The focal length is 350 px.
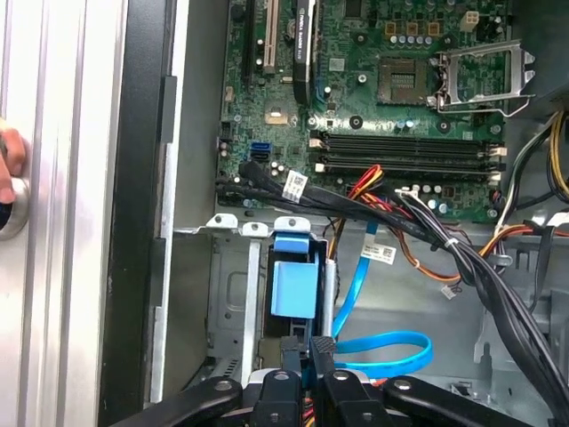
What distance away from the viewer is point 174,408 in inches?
3.68

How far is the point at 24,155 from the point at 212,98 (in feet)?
0.683

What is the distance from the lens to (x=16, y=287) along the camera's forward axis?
1.147 feet

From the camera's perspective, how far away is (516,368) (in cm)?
25.1

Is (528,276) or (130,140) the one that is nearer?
(130,140)

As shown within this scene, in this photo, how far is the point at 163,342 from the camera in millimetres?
164

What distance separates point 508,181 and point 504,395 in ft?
0.574

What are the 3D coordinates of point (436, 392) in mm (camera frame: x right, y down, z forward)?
(46, 52, 104)

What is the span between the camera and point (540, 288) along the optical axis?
0.734 feet

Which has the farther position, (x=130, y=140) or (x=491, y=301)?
(x=491, y=301)

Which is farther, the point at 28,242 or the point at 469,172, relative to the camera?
the point at 28,242

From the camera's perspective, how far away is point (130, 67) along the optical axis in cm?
16.1

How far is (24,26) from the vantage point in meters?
0.357

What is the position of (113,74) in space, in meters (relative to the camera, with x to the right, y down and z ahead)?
(-0.168, -0.142, 0.348)

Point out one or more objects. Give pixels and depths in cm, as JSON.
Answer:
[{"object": "motherboard", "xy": [391, 99], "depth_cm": 30.5}]

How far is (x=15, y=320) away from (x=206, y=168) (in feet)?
0.850

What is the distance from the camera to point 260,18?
0.314m

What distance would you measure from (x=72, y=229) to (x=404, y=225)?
309 millimetres
